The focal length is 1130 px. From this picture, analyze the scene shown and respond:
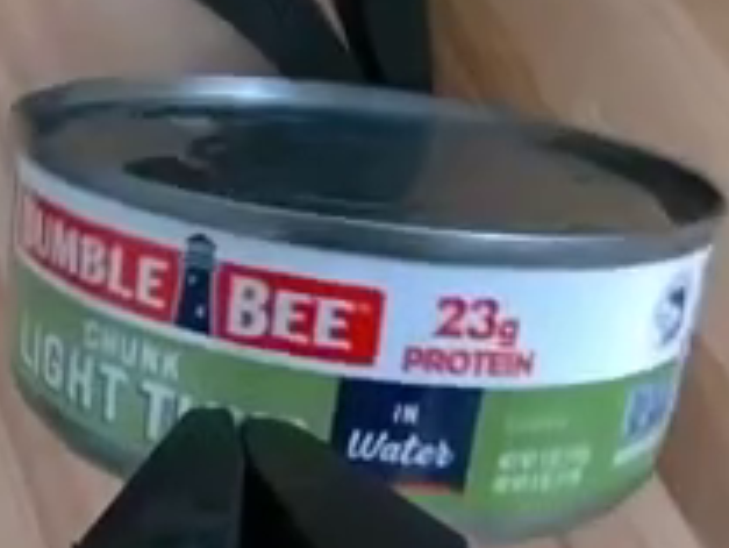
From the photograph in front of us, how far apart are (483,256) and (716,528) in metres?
0.079

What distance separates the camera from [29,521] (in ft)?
0.648

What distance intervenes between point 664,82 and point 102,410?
0.117 metres

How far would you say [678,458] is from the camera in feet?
0.597

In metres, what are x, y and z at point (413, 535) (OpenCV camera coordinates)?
(0.003, 0.018, 0.079)

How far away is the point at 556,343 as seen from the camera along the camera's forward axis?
0.411 ft

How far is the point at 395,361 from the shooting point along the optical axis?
122mm

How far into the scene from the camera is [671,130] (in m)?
0.199

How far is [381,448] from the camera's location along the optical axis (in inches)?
4.86

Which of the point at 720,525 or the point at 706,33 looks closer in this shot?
the point at 720,525

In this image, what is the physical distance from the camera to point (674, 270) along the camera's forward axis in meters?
0.133

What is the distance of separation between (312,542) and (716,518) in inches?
4.53

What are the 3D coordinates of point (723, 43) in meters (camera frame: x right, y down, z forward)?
(0.058, -0.038, 0.201)

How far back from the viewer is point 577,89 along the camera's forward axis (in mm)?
204

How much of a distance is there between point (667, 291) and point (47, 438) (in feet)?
0.386
